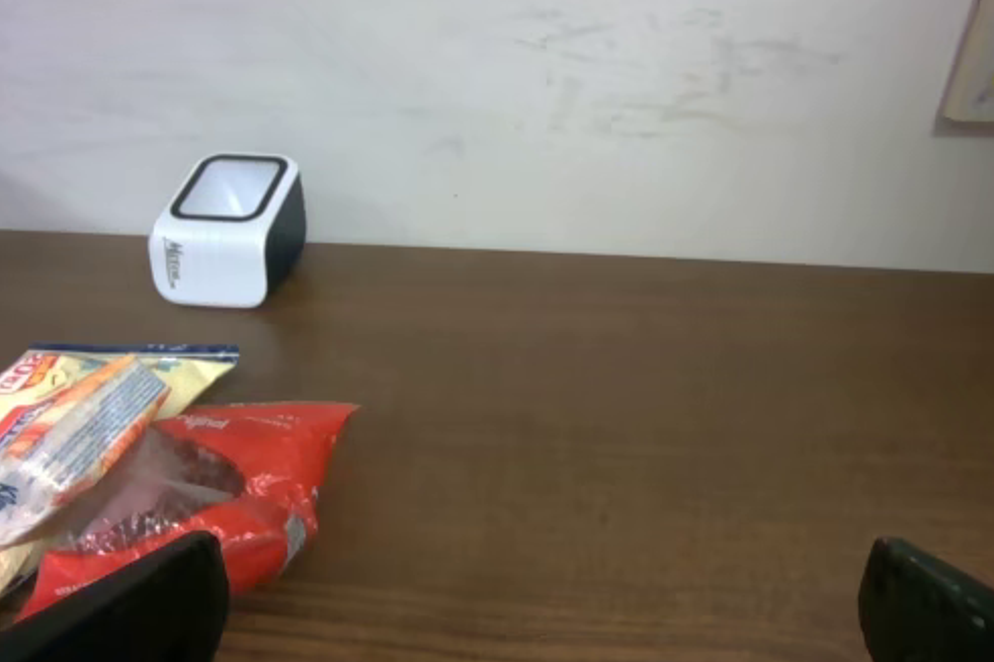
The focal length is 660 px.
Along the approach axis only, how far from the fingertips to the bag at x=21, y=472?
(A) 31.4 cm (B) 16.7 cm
(B)
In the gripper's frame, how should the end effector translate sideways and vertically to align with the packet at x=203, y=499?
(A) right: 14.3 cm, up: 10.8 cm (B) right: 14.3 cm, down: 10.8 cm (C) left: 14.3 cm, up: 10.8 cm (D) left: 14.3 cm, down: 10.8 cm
(D)
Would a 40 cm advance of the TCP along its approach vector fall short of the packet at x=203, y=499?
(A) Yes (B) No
(B)
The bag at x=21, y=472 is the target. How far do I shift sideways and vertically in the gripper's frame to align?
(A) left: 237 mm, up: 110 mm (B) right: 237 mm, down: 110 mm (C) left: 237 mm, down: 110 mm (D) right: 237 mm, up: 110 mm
(C)
